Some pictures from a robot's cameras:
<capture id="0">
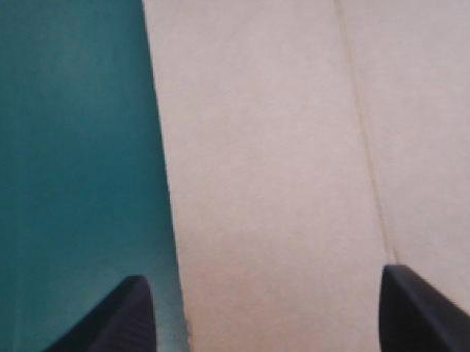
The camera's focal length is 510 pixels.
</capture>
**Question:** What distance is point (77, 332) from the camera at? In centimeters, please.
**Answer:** 9.2

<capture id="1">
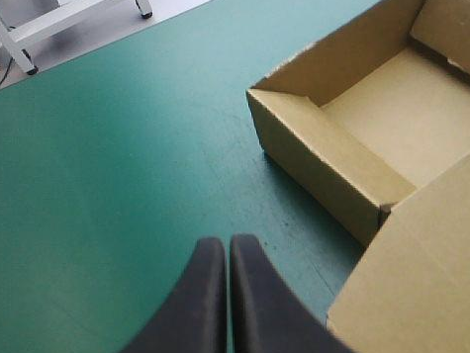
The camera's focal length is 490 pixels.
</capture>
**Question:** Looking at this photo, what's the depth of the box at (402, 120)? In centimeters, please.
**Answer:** 53.9

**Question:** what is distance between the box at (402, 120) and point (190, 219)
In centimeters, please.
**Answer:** 25.5

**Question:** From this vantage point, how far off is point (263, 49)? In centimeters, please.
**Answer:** 65.1

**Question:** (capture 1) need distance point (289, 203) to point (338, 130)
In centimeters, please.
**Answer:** 9.4

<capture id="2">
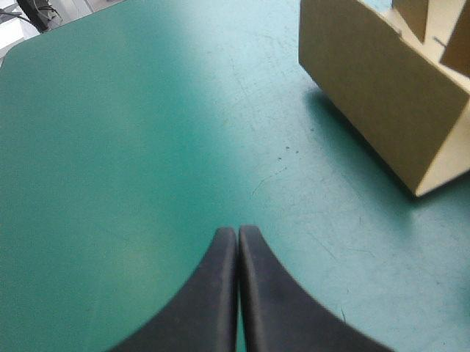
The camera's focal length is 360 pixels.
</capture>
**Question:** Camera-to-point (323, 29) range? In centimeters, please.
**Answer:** 29.1

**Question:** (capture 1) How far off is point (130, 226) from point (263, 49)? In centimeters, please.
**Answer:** 29.7

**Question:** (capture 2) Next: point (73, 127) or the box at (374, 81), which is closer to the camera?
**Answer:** box at (374, 81)

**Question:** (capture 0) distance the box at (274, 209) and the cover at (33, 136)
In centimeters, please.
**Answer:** 14.3

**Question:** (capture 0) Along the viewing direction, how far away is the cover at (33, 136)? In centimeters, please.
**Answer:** 29.8

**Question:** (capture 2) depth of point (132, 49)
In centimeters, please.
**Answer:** 50.1

